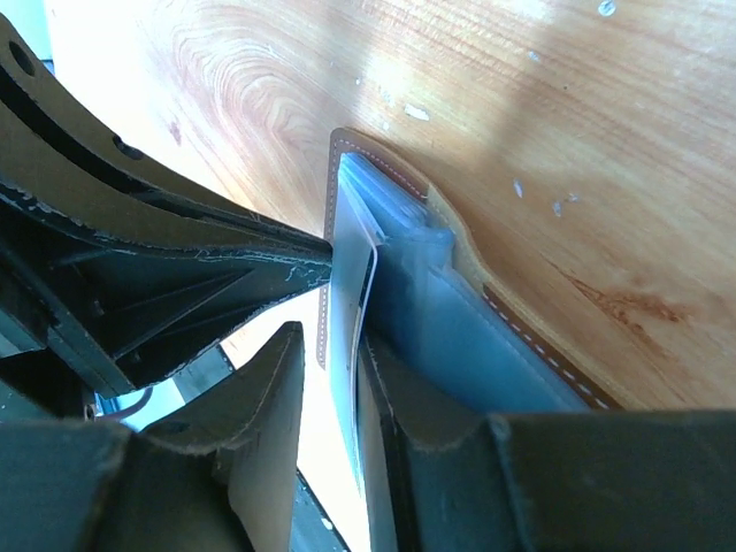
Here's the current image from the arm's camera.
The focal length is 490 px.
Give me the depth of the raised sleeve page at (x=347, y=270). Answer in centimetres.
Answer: 15.3 centimetres
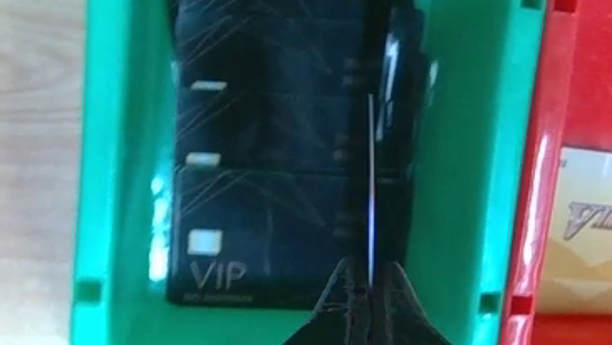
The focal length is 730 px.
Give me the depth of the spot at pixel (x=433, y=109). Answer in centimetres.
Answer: 25.9 centimetres
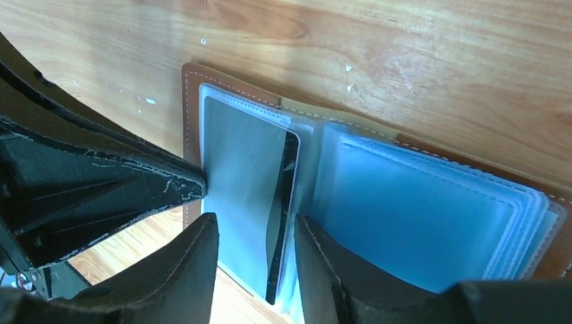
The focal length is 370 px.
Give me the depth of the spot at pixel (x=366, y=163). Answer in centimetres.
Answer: 12.3 centimetres
